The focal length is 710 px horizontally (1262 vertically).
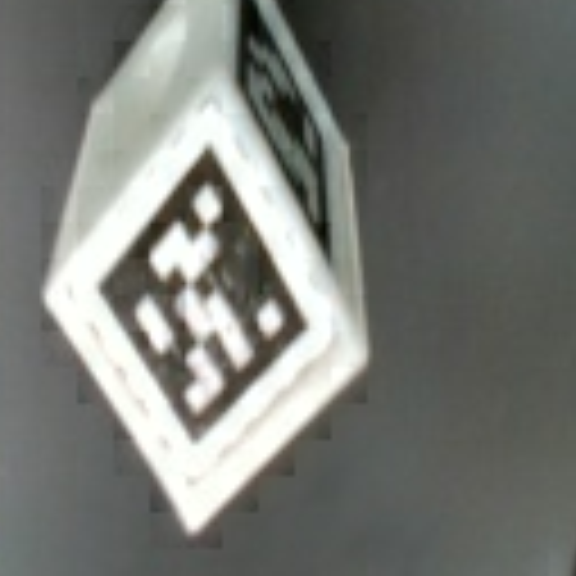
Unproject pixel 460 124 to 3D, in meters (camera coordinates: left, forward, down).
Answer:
(-0.028, 0.118, -0.015)

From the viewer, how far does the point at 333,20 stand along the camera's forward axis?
11.2 centimetres

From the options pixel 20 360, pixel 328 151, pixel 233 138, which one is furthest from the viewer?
pixel 20 360

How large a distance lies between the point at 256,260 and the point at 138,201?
1.5 centimetres

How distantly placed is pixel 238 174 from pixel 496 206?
0.056m

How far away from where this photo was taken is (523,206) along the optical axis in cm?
12.4

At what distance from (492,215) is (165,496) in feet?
0.229

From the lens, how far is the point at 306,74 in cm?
11.1

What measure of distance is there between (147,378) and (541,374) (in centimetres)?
7.6

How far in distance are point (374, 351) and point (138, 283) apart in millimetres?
55

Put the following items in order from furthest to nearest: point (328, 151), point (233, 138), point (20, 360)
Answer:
point (20, 360), point (328, 151), point (233, 138)

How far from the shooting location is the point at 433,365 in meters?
0.134

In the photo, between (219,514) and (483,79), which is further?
(219,514)

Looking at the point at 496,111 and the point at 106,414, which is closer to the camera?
the point at 496,111

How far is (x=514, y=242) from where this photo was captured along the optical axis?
0.126 metres

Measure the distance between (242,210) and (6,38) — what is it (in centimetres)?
5.0

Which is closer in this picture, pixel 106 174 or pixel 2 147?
pixel 106 174

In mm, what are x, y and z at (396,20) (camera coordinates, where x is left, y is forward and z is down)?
(-17, 112, -23)

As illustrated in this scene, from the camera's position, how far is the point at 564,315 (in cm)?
13.1

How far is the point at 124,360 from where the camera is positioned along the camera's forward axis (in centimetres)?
9.5

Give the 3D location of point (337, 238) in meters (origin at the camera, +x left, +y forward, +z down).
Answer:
(-0.007, 0.100, -0.004)

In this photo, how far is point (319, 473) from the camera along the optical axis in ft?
0.469

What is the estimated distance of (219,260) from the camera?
0.090 meters
